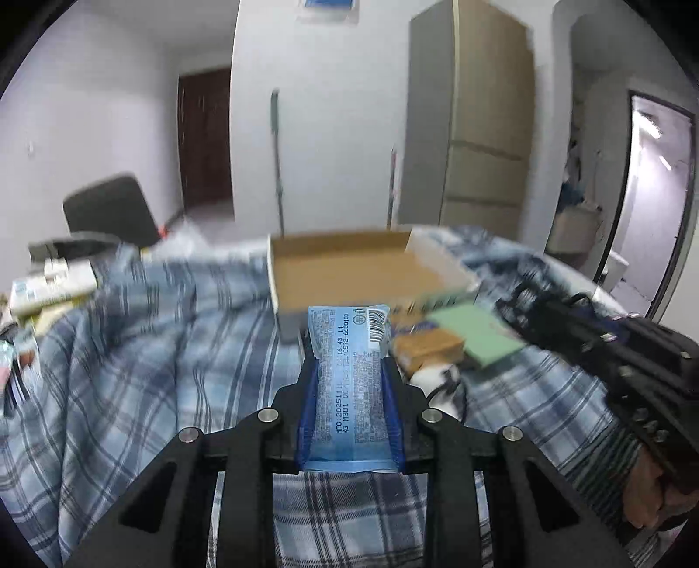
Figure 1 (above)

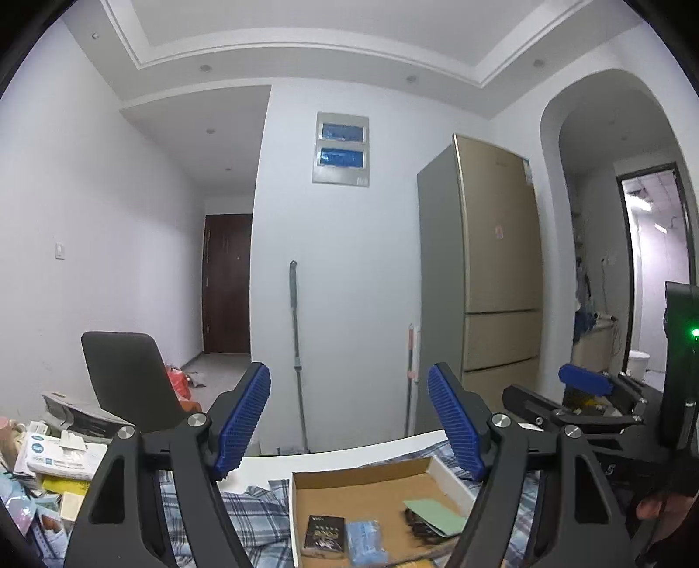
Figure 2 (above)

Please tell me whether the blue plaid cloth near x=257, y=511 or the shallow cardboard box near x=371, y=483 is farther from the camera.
the shallow cardboard box
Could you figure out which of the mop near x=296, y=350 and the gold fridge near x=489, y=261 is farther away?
the mop
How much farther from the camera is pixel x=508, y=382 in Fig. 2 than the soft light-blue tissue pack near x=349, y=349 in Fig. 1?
97.4 cm
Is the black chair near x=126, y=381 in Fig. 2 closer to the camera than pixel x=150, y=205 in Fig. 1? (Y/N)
Y
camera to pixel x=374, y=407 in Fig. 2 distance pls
about 147.0 cm
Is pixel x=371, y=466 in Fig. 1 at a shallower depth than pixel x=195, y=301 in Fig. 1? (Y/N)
Y
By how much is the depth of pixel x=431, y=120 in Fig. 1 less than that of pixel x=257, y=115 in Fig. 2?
68.7 cm
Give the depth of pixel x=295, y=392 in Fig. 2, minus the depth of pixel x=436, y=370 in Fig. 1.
119.6 cm
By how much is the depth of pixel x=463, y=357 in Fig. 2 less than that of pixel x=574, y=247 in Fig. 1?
52.2 cm
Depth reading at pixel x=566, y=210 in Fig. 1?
about 134.1 cm
